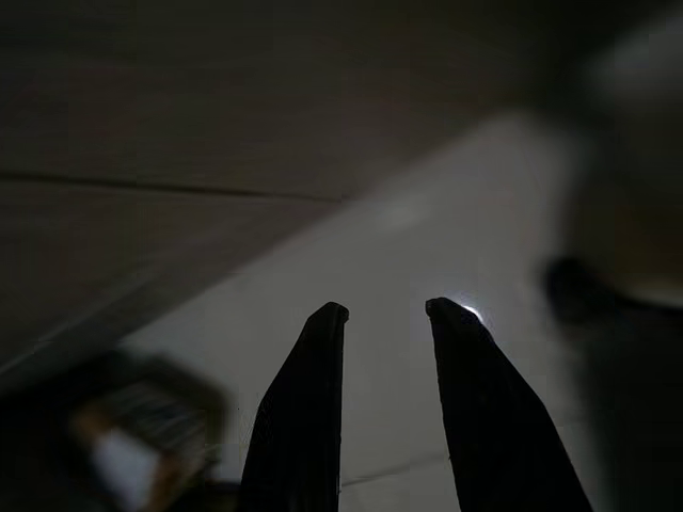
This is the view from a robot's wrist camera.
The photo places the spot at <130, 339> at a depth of 86 cm.
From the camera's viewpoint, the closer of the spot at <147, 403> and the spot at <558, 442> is the spot at <558, 442>.
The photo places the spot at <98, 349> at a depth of 81 cm.
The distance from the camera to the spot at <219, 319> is 79 cm.
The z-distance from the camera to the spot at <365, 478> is 72 cm.
